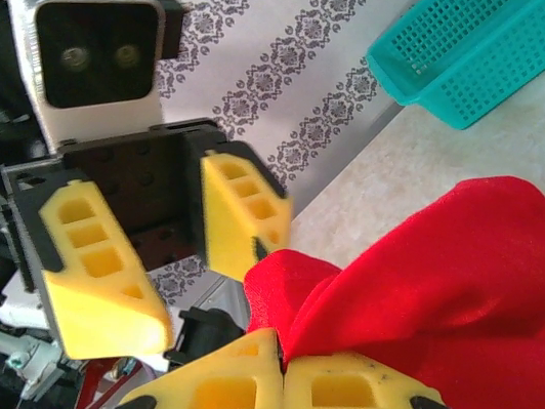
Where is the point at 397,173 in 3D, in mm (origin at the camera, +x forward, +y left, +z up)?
(604, -190, 46)

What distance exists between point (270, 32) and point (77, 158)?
56.7cm

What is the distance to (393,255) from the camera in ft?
0.29

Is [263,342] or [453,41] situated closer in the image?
[263,342]

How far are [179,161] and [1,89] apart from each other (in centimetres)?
9.7

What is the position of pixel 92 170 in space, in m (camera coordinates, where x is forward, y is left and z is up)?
(0.168, 0.074, 0.014)

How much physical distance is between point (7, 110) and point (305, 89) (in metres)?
0.56

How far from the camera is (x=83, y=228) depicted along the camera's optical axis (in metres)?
0.13

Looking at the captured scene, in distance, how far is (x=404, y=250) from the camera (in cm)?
9.2

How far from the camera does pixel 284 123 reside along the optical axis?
0.73 meters

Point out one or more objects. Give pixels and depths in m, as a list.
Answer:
- red cloth [447,278]: 0.093 m

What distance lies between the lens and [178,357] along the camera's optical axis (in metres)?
0.44

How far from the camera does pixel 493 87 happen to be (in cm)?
50.3

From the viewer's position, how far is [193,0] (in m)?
0.62

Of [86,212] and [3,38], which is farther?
[3,38]

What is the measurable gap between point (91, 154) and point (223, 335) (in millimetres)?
352

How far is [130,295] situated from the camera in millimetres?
124
